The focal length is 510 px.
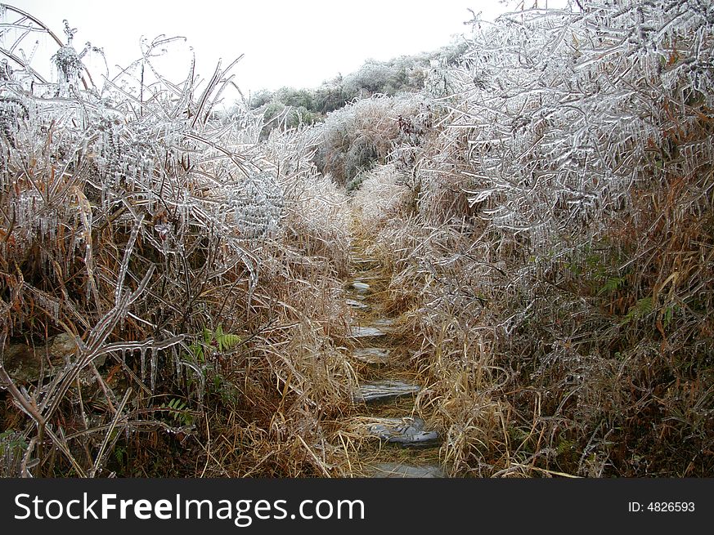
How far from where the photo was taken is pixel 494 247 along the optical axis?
3.91 metres

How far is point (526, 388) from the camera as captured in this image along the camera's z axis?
2.94m

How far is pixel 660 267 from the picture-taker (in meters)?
2.49

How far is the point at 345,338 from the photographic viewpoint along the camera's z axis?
4094 mm

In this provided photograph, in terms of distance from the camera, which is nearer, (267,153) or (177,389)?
(177,389)

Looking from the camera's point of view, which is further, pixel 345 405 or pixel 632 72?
pixel 345 405

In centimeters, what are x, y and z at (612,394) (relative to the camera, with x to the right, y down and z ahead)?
(121, 60, 244)

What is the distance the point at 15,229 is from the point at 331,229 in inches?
148

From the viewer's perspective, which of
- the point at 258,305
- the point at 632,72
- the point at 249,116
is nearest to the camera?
the point at 632,72

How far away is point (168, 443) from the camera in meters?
2.52

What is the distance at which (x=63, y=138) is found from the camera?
2.53 meters

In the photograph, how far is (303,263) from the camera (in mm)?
4339

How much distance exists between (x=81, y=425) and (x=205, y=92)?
1943 millimetres

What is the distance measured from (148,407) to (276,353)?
0.78 metres

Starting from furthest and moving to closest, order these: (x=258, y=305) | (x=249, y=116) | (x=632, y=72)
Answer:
(x=249, y=116) → (x=258, y=305) → (x=632, y=72)

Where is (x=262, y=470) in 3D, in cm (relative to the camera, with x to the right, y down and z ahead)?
(-48, 103, 259)

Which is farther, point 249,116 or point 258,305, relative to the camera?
point 249,116

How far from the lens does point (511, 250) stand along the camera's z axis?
3.58m

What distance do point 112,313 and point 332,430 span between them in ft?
5.97

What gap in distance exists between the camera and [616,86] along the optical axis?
2685 millimetres

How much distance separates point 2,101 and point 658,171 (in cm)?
312

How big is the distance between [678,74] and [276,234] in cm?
238

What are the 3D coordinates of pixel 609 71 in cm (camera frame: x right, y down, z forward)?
(144, -112, 292)
